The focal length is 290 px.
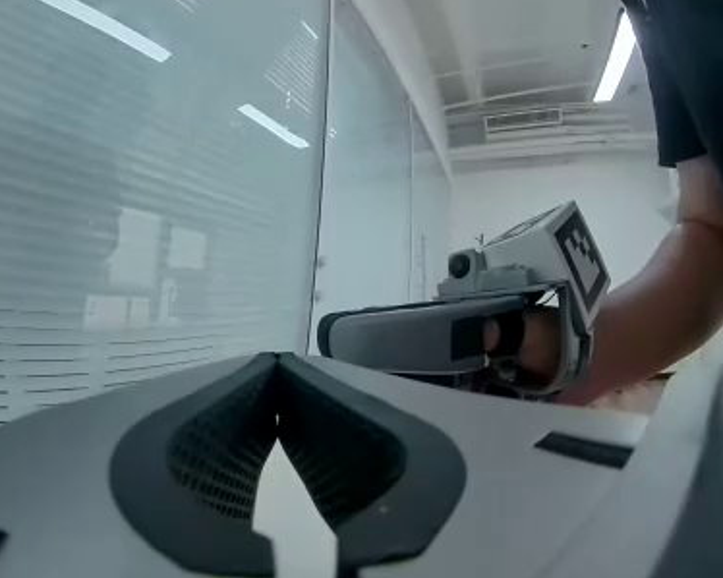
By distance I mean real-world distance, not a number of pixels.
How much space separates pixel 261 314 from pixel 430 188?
2005 mm

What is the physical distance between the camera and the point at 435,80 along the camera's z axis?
283.4 cm

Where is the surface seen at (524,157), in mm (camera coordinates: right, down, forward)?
(2190, -1540, 3481)

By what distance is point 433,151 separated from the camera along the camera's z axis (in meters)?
2.50

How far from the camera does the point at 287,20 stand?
1.938 feet

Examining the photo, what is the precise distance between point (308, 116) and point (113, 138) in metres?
0.58

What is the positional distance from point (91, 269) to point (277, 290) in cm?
43.1

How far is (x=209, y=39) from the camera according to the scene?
1.272ft

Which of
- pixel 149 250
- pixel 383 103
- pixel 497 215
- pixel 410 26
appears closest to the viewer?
pixel 149 250

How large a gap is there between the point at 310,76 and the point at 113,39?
617 mm

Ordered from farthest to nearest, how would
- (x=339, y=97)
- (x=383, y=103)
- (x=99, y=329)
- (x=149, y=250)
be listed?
(x=383, y=103)
(x=339, y=97)
(x=149, y=250)
(x=99, y=329)

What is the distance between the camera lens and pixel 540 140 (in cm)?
309.2

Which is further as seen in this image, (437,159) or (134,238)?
(437,159)

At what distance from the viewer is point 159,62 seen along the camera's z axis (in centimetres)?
31.1

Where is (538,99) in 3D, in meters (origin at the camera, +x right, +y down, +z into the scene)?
(2.316, -2.099, 3.016)

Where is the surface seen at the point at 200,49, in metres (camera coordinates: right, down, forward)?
(-0.291, -0.458, 0.375)

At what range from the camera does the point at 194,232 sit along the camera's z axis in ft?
1.51

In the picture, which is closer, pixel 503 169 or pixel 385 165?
pixel 385 165

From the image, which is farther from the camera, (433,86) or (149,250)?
(433,86)

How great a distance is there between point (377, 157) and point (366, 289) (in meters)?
0.59

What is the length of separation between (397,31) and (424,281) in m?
1.79

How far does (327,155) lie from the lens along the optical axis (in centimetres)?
84.0

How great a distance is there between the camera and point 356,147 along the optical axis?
3.377 feet
